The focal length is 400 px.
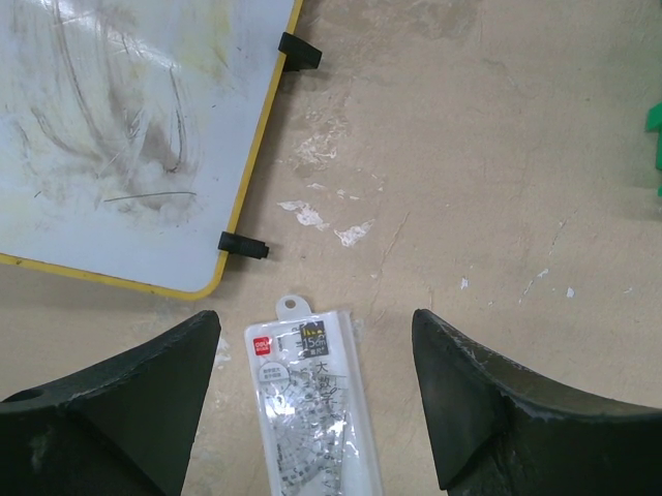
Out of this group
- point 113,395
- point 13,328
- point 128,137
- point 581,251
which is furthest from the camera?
point 13,328

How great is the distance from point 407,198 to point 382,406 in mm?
152

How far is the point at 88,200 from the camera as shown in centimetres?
24.7

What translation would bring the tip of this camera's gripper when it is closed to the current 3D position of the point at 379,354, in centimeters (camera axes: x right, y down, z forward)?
(3.9, 5.0, 14.4)

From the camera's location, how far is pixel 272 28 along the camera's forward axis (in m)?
0.29

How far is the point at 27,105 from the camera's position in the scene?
0.23m

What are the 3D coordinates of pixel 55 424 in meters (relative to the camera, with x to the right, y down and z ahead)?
(-0.043, 0.026, 0.060)

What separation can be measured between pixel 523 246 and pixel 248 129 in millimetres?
212

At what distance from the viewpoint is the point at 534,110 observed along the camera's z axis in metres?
0.29

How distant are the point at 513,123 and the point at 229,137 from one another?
204 mm

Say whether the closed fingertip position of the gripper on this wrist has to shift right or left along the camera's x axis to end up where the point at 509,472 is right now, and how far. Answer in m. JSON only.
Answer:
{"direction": "right", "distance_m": 0.038}

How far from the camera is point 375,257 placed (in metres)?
0.30

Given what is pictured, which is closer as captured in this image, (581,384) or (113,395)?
(113,395)

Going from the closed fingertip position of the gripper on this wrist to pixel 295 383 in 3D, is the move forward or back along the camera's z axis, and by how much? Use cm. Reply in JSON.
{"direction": "forward", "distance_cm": 14.6}

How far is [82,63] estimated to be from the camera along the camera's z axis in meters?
0.24

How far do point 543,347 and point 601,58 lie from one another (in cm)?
20.8

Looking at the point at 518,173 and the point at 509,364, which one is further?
the point at 518,173

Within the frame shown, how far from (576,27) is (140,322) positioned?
0.40 meters

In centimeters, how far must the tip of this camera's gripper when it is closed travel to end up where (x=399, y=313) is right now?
15.5

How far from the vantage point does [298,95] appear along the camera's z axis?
31.5 centimetres

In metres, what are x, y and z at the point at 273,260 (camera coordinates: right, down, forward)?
(-0.048, 0.007, 0.309)

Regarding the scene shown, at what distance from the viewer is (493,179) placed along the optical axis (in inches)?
11.34

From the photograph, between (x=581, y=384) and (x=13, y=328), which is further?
(x=13, y=328)

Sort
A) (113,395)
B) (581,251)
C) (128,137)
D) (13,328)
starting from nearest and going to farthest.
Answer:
(113,395), (128,137), (581,251), (13,328)

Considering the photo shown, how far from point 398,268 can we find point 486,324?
73mm

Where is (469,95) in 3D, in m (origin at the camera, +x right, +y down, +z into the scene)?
(0.098, -0.115, 0.295)

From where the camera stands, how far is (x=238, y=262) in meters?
0.31
